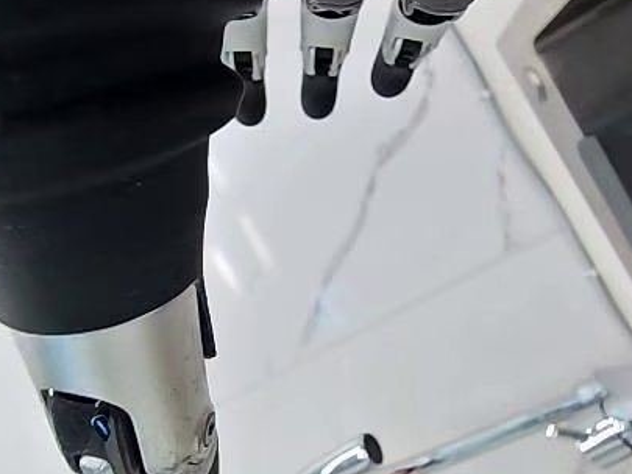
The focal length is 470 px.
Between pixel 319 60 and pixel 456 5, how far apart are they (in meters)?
0.06

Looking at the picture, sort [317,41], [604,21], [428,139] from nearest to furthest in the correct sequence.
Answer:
[317,41]
[604,21]
[428,139]

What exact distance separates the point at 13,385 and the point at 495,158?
0.58 meters

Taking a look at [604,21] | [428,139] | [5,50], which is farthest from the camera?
[428,139]

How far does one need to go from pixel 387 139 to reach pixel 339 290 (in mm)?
178

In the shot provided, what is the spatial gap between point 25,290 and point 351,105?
1.623ft

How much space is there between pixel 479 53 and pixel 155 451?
1.435 feet

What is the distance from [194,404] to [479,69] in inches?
17.93

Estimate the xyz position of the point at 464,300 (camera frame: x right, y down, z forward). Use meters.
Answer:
(0.159, 0.068, 0.537)

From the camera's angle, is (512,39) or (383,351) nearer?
(512,39)

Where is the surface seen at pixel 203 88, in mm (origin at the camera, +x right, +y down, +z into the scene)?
(-14, -19, 57)

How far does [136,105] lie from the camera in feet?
0.17

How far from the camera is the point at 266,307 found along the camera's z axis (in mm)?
560

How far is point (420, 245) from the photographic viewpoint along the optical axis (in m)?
0.54

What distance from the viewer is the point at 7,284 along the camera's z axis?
2.31 inches

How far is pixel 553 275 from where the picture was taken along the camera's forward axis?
522 millimetres

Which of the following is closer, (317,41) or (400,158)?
(317,41)

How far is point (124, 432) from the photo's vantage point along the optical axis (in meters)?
0.07

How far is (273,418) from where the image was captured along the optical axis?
57.1cm

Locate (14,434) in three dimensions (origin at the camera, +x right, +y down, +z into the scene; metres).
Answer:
(-0.339, 0.222, 0.511)

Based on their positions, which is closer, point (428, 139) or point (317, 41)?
point (317, 41)

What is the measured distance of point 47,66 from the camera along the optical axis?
0.05 metres

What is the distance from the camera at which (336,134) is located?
0.53 metres
